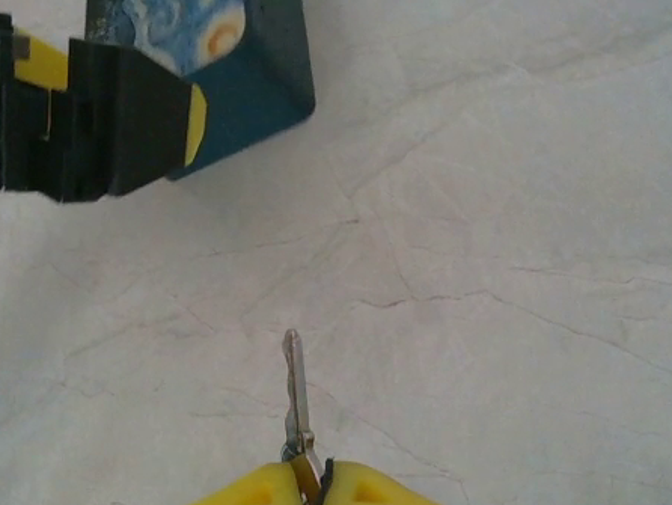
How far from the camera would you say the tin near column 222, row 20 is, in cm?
31.8 cm.
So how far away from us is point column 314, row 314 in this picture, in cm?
32.1 cm.
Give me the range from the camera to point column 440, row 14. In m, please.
0.349 m.
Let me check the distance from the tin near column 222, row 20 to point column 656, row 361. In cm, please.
26.4 cm.
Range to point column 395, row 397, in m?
0.285 m.
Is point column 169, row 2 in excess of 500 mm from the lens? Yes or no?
No.
